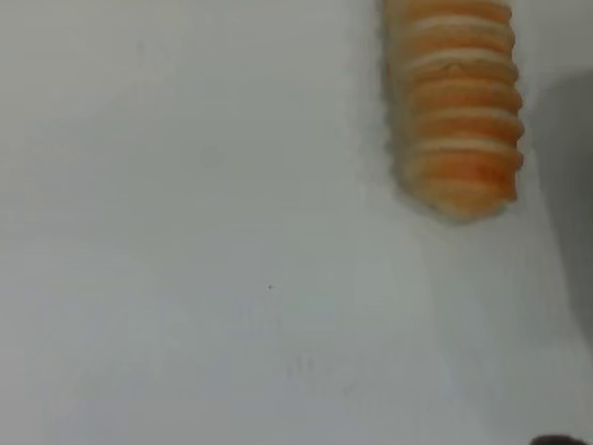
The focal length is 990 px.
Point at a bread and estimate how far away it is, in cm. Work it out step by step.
Location: (452, 76)
Edge pixels: (385, 85), (517, 71)
Size in pixels = √((517 − 385)² + (85 − 71)²) = 133 px
True size ≈ 6.5 cm
Distance = focal length × true size / size in pixels = 990 × 6.5 / 133 = 48.4 cm
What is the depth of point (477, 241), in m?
0.494
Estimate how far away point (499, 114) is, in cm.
47.0
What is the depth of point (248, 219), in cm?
48.1
